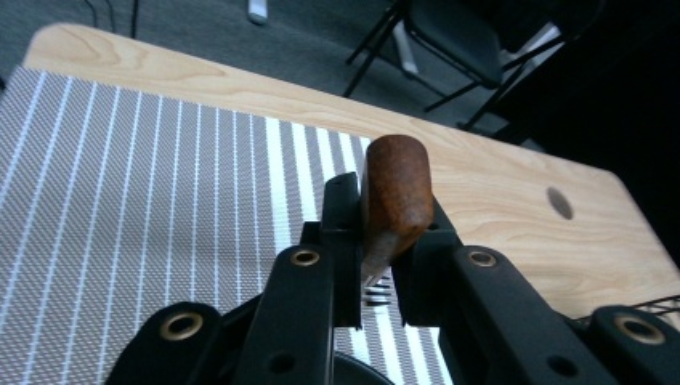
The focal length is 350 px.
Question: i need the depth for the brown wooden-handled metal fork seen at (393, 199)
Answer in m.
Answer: 0.072 metres.

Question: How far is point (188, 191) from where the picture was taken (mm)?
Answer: Somewhere near 220 millimetres.

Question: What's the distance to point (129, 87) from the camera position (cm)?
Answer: The camera is 23.6 centimetres from point (129, 87).

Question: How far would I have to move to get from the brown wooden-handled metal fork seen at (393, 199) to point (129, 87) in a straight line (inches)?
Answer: Around 9.4 inches, point to point.

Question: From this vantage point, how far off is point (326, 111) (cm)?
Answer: That's 32.2 centimetres.

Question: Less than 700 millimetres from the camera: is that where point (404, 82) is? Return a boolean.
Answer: false

